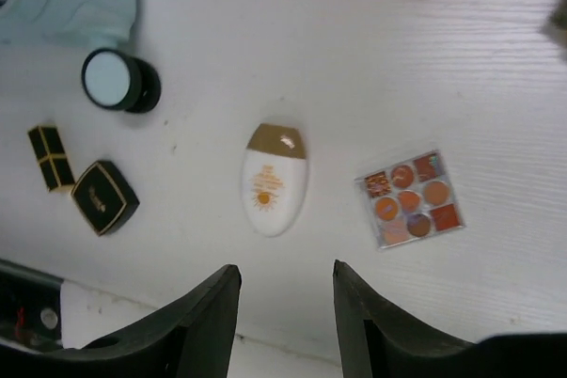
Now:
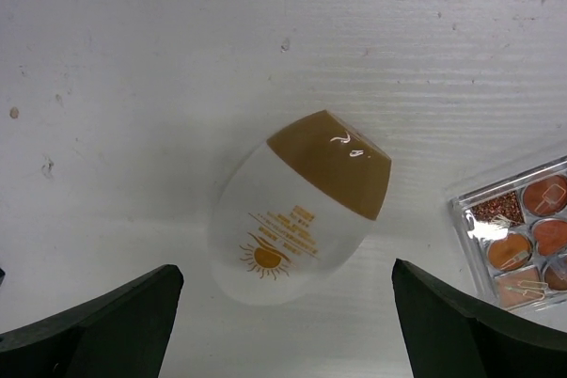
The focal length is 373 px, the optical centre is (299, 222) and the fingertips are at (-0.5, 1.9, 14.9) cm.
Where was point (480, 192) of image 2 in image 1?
[370, 173]
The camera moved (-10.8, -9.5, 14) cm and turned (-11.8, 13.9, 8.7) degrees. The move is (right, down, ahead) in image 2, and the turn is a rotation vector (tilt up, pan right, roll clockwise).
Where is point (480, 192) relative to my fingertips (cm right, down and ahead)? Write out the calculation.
Same point in image 1: (370, 173)
Lens distortion: small
Without the rotation = (370, 173) rotated by (11.8, -13.9, -8.7) degrees = (265, 89)
Parallax in x = 265 - 480 = -215 px
Pixels from centre = 265 - 299 = -34 px
Depth = (focal length * move right - pixels from centre * move ahead) / parallax = (373 * (-10.8) - (-34) * 14) / (-215) = (-4028.4 - (-476)) / (-215) = -3552.4 / (-215) = 16.5 cm
Right of the camera = (x - centre x) * depth / focal length = (480 - 299) * 16.5 / 373 = 8.0 cm
Down from the camera = (y - centre y) * depth / focal length = (192 - 222) * 16.5 / 373 = -1.3 cm
From the fingertips = (right, down, depth) - fingertips = (8.0, -1.3, 16.5) - (-0.5, 1.9, 14.9) = (8.5, -3.2, 1.6) cm
Between the fingers? no
